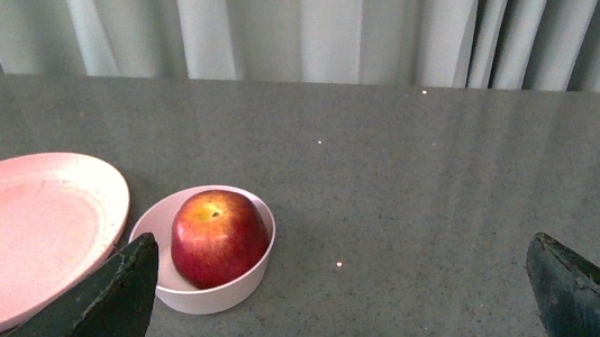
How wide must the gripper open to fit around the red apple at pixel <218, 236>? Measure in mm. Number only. 76
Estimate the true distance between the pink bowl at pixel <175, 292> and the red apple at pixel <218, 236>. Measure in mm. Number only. 50
